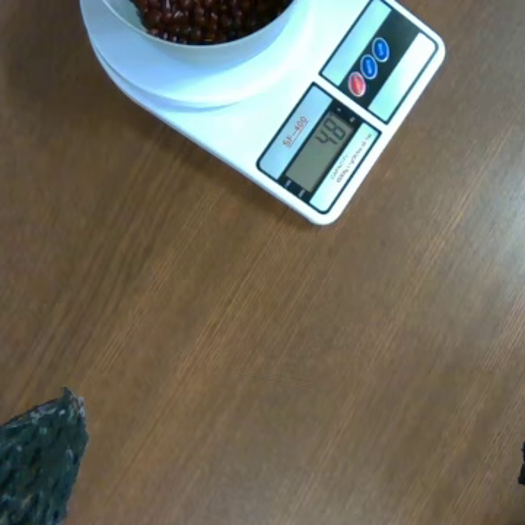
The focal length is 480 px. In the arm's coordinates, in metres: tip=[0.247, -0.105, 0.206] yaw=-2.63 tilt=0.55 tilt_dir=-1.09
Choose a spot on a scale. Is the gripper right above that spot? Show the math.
Scale: pixel (293, 111)
Spot straight below the gripper: (304, 345)
Error right in the picture ~ -0.008 m
Error up in the picture ~ 0.150 m
Picture right, in the arm's axes = (cos(yaw), sin(yaw)) = (cos(-2.63), sin(-2.63)) = (-0.872, -0.490)
Picture up, in the arm's axes = (-sin(yaw), cos(yaw)) = (0.490, -0.872)
Move = error right * picture right + error up * picture up = -0.008 * (-0.872, -0.490) + 0.150 * (0.490, -0.872) = (0.080, -0.127) m
Goal = tip + move = (0.247, -0.105) + (0.080, -0.127) = (0.327, -0.232) m
Distance to move = sqrt(0.080**2 + (-0.127)**2) = 0.150 m
Lined up (within 0.02 m)? 0.150 >= 0.02, so no
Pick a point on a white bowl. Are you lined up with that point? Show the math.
White bowl: pixel (229, 53)
Spot straight below the gripper: (304, 345)
Error right in the picture ~ -0.042 m
Error up in the picture ~ 0.159 m
Picture right, in the arm's axes = (cos(yaw), sin(yaw)) = (cos(-2.63), sin(-2.63)) = (-0.872, -0.490)
Picture up, in the arm's axes = (-sin(yaw), cos(yaw)) = (0.490, -0.872)
Move = error right * picture right + error up * picture up = -0.042 * (-0.872, -0.490) + 0.159 * (0.490, -0.872) = (0.115, -0.118) m
Goal = tip + move = (0.247, -0.105) + (0.115, -0.118) = (0.362, -0.223) m
Distance to move = sqrt(0.115**2 + (-0.118)**2) = 0.165 m
Lined up (within 0.02 m)? 0.165 >= 0.02, so no
